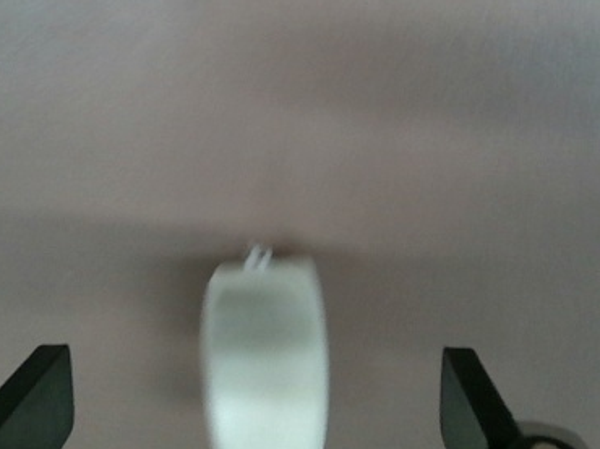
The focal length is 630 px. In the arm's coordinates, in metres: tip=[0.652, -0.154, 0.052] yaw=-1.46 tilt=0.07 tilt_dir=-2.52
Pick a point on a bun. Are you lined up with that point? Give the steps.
Bun: at (266, 367)
Going straight down, the gripper lands at: (258, 344)
Gap right in the picture ≈ 0.002 m
Gap up in the picture ≈ -0.006 m
Picture right, in the arm's axes = (cos(yaw), sin(yaw)) = (cos(-1.46), sin(-1.46)) = (0.111, -0.994)
Picture up, in the arm's axes = (-sin(yaw), cos(yaw)) = (0.994, 0.111)
Move = gap right * picture right + gap up * picture up = 0.002 * (0.111, -0.994) + (-0.006) * (0.994, 0.111) = (-0.006, -0.003) m
Goal = tip + move = (0.652, -0.154) + (-0.006, -0.003) = (0.646, -0.157) m
Distance to move = sqrt((-0.006)^2 + (-0.003)^2) = 0.007 m
Lined up (within 0.02 m)? 0.007 < 0.02, so yes
